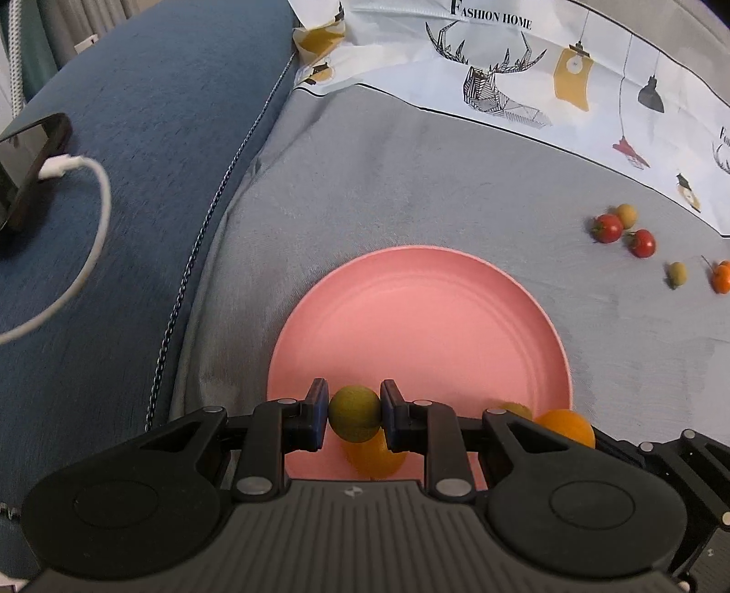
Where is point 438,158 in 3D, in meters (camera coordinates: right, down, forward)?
(0.082, -0.145, 0.309)

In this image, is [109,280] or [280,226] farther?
[280,226]

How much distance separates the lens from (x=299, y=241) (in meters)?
0.247

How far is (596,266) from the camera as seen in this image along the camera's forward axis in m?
0.266

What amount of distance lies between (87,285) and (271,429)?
114mm

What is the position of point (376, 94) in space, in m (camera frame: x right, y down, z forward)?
(0.023, -0.242, 0.337)

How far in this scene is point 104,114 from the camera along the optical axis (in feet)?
0.432

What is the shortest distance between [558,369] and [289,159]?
27.3 centimetres

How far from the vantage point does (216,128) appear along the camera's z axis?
0.217 metres

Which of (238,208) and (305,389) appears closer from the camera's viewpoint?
(305,389)

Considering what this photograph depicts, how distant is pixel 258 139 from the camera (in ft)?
0.973

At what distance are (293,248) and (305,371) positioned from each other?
9.1 cm

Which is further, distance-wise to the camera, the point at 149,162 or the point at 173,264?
the point at 173,264

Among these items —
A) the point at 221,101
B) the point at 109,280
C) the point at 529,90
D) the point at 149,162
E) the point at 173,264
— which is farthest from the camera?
the point at 529,90

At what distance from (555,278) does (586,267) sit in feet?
0.150

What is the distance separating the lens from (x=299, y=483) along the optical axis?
61mm

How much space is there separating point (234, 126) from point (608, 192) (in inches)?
16.13

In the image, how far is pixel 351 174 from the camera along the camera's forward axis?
0.286 m

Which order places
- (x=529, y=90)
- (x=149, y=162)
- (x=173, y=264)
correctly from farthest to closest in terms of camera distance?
(x=529, y=90), (x=173, y=264), (x=149, y=162)

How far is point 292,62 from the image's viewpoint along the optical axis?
34.7 cm

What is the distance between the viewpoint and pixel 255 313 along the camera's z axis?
0.215 meters

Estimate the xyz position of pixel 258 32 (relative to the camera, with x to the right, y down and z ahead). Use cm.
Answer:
(-9.7, -27.1, 24.7)

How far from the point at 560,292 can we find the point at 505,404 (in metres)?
0.123
